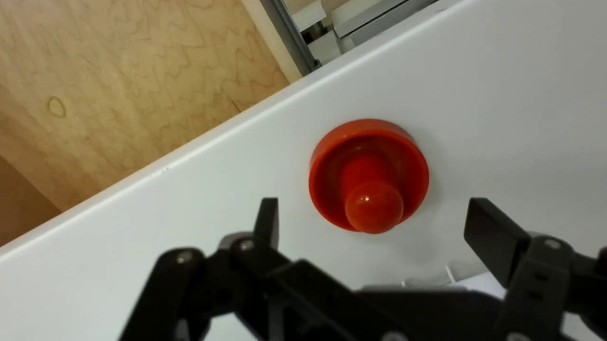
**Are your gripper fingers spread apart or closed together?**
Spread apart

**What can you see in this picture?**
A round red object with a raised knob in its middle sits on a white surface, with my black gripper fingers in front and a light wooden surface and metal parts beyond the edge.

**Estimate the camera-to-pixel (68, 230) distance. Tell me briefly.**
I'd say 26 cm.

